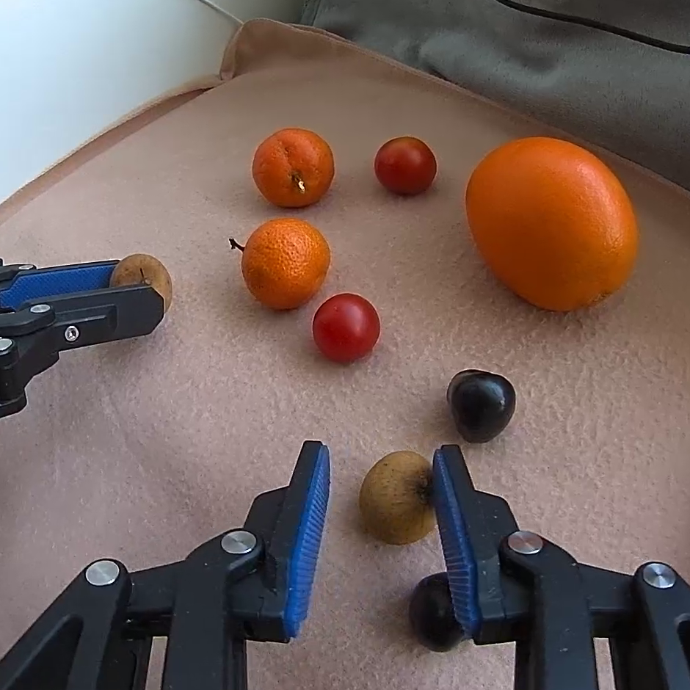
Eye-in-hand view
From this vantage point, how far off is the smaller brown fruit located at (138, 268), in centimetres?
15.7 centimetres.

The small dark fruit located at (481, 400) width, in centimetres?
2.1 centimetres.

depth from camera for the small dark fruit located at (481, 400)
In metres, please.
0.135 metres.

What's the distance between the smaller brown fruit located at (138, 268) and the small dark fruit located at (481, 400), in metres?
0.134 metres.

